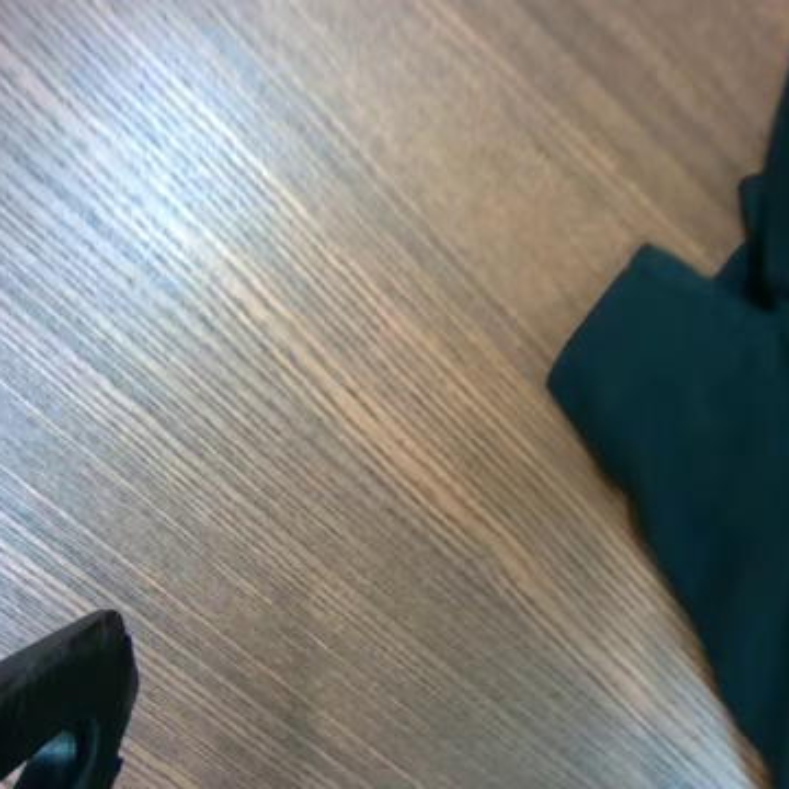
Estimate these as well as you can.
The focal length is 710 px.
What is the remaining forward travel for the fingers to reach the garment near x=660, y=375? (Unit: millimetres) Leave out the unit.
127

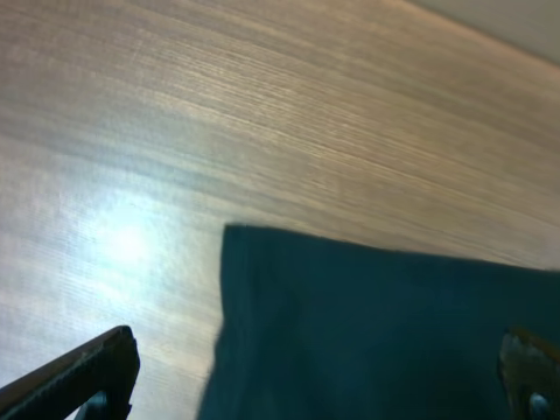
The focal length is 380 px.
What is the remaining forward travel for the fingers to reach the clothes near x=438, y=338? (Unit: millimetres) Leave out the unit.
150

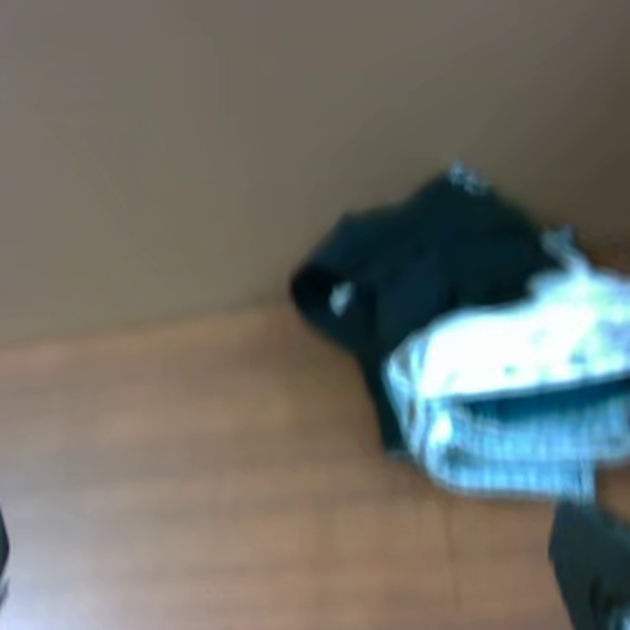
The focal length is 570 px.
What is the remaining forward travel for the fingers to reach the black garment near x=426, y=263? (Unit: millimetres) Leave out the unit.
380

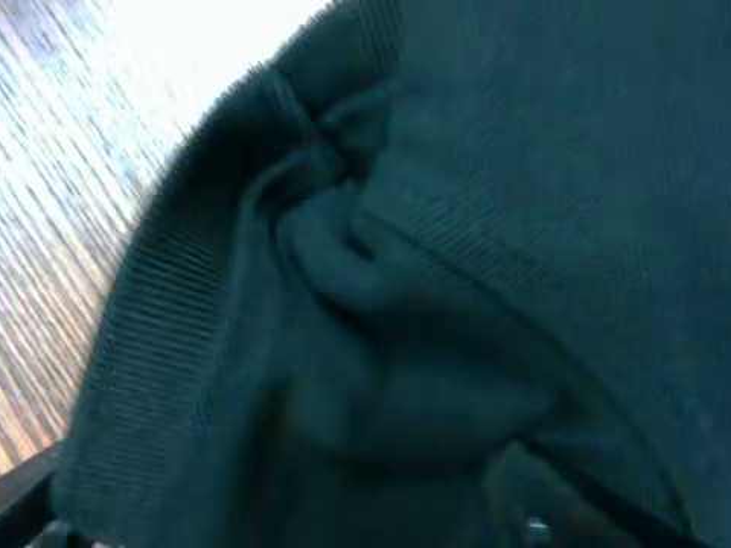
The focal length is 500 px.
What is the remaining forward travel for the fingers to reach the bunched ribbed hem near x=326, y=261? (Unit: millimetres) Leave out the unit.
17

